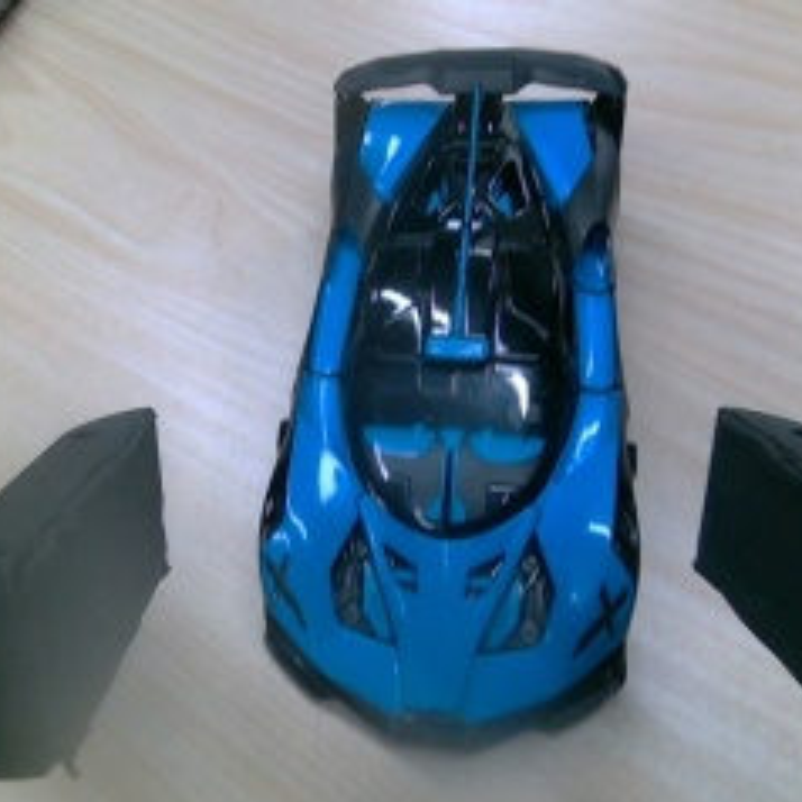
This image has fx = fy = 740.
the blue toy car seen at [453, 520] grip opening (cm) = 6.3
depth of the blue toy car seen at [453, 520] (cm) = 13.0
